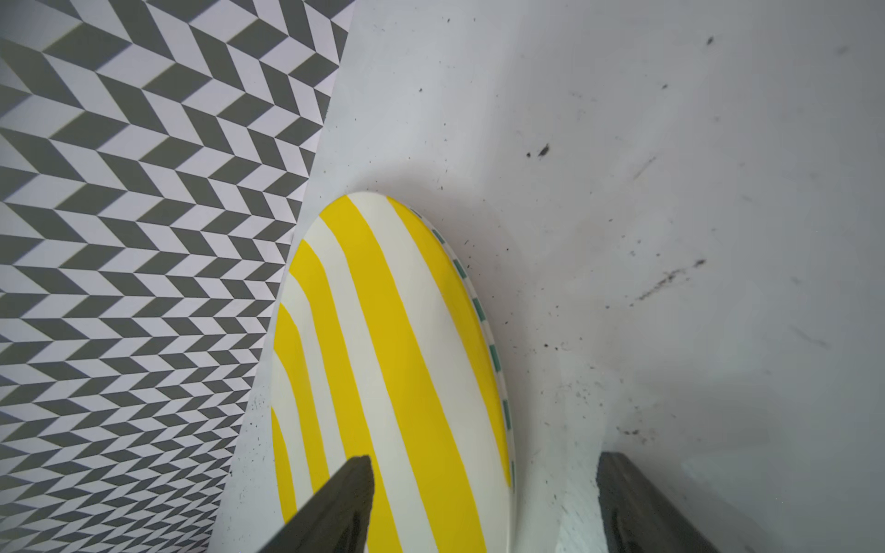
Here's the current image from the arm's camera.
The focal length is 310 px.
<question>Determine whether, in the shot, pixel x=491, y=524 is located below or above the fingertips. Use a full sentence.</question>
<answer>In the shot, pixel x=491, y=524 is below the fingertips.</answer>
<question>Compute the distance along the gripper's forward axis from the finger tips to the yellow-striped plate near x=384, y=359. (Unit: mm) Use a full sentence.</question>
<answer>Measured along the approach axis, the fingertips are short of the yellow-striped plate near x=384, y=359 by 59 mm.</answer>
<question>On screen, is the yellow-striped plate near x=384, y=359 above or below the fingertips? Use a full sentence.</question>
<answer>In the photo, the yellow-striped plate near x=384, y=359 is above the fingertips.</answer>
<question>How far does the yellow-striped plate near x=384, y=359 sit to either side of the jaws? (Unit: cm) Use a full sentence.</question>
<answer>Lining my fingers up with the yellow-striped plate near x=384, y=359 takes a sideways move of 4.0 cm to the left.</answer>
